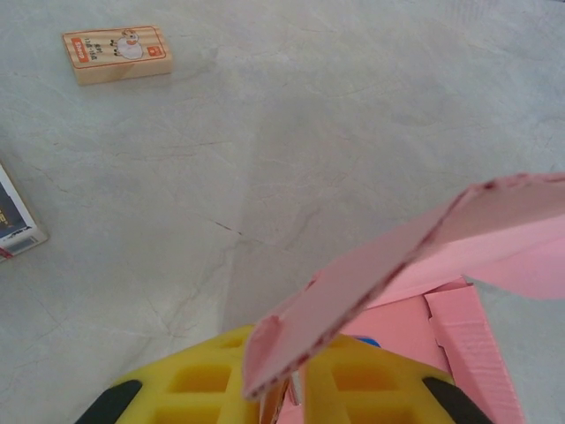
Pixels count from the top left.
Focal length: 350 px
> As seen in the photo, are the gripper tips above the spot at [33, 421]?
yes
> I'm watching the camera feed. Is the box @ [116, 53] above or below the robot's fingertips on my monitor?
above
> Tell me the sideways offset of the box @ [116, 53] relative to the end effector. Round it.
left by 10 cm
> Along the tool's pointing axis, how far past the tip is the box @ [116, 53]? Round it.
about 17 cm
